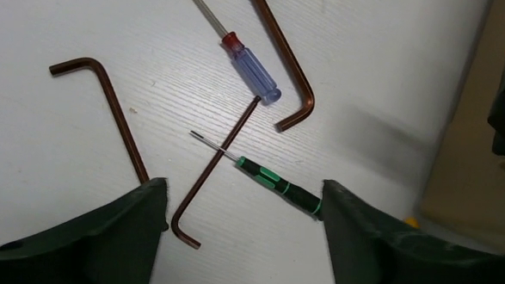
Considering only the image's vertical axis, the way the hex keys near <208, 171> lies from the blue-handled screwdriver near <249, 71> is down.
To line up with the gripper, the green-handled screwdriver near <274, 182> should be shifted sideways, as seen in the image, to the left.
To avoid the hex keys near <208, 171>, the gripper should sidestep right.
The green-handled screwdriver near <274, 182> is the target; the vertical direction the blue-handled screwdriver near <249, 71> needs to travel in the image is down.
